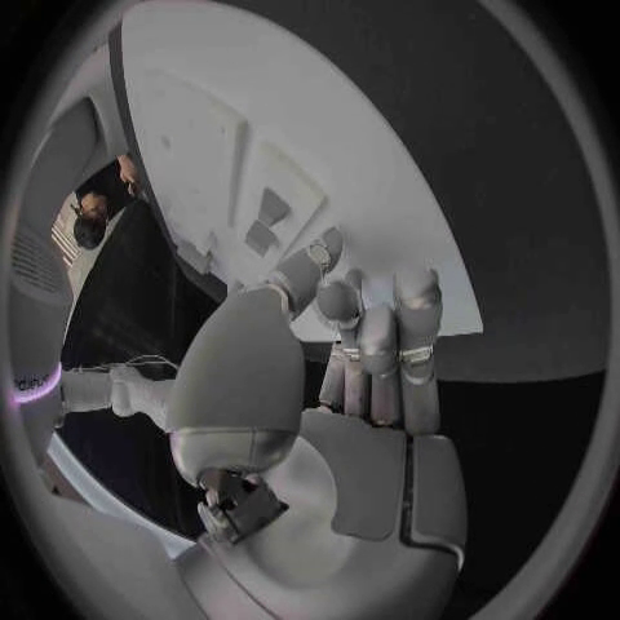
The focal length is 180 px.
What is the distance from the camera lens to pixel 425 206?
0.08m

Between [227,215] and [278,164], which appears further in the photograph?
[227,215]

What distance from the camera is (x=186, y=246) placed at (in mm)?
253

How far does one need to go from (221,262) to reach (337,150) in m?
0.26

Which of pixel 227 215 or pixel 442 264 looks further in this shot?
pixel 227 215

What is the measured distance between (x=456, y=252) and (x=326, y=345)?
282 millimetres

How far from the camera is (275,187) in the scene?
0.11 m

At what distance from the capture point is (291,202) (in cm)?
11.1

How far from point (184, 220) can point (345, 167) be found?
0.24m

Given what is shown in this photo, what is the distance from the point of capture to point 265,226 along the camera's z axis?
0.14 meters

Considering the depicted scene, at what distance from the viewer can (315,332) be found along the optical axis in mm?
307

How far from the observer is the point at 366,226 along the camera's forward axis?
0.11 meters

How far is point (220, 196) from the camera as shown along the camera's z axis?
141 mm

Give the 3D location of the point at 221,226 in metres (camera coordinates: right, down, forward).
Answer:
(-0.108, -0.081, 0.186)

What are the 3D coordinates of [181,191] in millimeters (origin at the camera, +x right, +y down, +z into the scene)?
(-153, -112, 156)

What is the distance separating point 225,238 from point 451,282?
24.4 cm

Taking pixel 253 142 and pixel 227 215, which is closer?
pixel 253 142

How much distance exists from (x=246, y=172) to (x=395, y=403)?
0.16m

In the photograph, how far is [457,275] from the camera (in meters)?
0.10

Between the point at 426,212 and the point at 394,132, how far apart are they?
0.04 meters

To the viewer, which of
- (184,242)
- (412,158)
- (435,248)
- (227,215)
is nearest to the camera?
(412,158)

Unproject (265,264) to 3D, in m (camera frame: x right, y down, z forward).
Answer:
(-0.055, -0.044, 0.202)

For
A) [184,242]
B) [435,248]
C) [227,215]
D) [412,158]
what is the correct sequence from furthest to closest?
[184,242]
[227,215]
[435,248]
[412,158]
